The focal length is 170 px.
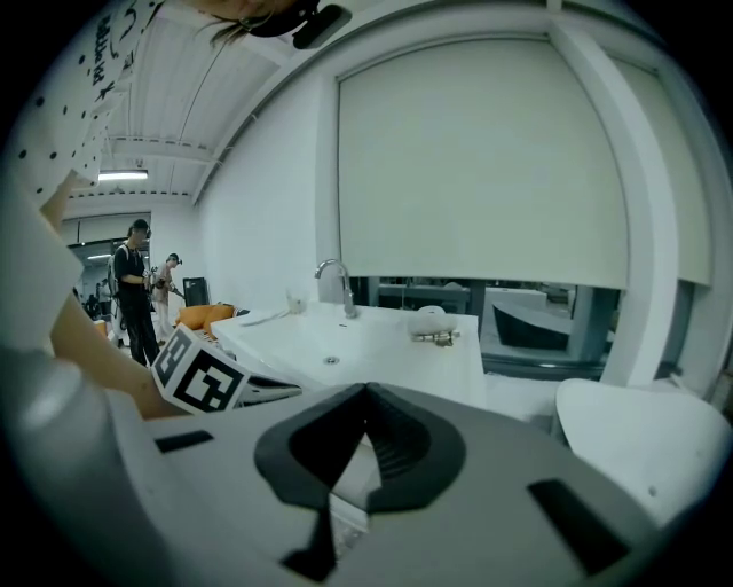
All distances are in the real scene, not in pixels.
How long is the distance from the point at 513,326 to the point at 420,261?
0.963 metres

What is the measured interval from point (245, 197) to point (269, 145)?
1.722 feet

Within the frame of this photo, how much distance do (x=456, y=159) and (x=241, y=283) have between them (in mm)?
1946

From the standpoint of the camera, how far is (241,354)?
44.3 cm

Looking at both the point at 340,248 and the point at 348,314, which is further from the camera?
the point at 340,248

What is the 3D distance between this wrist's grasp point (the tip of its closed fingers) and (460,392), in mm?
275

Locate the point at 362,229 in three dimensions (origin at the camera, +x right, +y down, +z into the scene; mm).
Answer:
(-16, -365, 937)

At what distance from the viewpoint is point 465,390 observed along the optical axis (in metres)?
0.269

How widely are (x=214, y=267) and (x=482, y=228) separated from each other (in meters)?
3.010

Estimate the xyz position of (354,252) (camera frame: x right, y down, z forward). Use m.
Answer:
(-0.064, -0.244, 0.988)

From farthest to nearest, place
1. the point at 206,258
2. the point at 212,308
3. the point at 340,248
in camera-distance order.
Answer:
the point at 206,258 → the point at 212,308 → the point at 340,248

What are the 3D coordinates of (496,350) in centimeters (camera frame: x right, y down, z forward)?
(86.3, 36.8, 94.3)

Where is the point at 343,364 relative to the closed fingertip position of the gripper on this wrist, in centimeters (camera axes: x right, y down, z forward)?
(-6.0, 15.5, 38.4)

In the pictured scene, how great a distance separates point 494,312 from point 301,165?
1.745 m

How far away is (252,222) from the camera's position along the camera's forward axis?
1234mm

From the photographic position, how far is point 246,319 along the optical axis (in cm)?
72.5

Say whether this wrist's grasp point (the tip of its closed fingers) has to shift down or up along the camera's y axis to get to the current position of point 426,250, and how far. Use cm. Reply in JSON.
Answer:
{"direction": "up", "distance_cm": 26.2}

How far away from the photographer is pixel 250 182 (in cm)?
121.1

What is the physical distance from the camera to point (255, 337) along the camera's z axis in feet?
2.068

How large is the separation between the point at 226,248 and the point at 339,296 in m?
1.641

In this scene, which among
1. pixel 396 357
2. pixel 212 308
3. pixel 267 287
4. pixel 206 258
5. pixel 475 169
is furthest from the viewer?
pixel 206 258

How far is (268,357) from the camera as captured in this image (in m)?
0.390

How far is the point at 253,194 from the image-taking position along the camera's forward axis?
3.903 ft

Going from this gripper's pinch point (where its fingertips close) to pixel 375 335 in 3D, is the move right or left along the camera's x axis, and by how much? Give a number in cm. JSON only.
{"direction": "right", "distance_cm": 4.3}

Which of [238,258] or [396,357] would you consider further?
[238,258]

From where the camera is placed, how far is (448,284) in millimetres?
1320
